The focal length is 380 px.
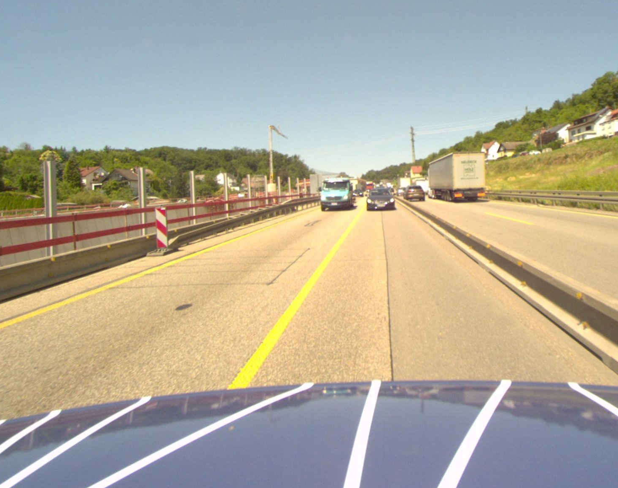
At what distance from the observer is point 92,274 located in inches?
347

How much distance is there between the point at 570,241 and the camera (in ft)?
29.9

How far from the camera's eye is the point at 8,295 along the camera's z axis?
23.2ft

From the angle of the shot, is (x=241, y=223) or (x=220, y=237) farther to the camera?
(x=241, y=223)

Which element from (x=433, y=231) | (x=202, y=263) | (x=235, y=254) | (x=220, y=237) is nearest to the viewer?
(x=202, y=263)

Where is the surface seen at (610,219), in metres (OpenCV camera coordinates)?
(11.55, -0.83, 12.95)

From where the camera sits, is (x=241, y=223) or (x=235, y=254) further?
(x=241, y=223)

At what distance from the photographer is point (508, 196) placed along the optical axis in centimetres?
2675

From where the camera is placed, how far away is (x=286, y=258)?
9683 mm

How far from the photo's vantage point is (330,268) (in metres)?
8.09

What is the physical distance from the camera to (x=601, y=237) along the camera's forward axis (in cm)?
937

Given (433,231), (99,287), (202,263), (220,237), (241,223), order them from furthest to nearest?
(241,223), (220,237), (433,231), (202,263), (99,287)

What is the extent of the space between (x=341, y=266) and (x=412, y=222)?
8802 mm

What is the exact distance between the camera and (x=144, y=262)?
1042 cm

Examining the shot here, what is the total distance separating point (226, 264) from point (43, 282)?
10.5 ft

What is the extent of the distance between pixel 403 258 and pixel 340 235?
489 centimetres

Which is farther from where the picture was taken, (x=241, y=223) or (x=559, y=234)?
(x=241, y=223)

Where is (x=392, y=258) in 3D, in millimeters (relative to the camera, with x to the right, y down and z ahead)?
(1980, 325, 8812)

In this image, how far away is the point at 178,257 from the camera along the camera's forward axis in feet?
35.8

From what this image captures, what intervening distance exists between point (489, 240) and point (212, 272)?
728cm

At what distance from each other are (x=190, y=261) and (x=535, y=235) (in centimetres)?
957

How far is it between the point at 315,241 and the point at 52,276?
655 centimetres

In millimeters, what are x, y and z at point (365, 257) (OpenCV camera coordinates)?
(1387, 309, 8992)
